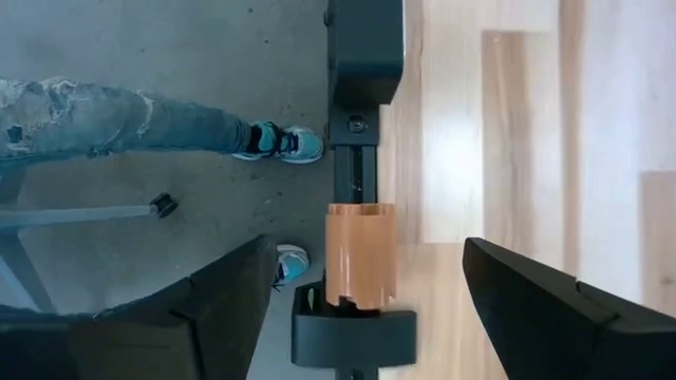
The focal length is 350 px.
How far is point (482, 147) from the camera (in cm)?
17.5
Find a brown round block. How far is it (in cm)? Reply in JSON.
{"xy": [360, 223], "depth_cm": 14.4}
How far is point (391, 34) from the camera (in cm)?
11.8
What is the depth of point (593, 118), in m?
0.180
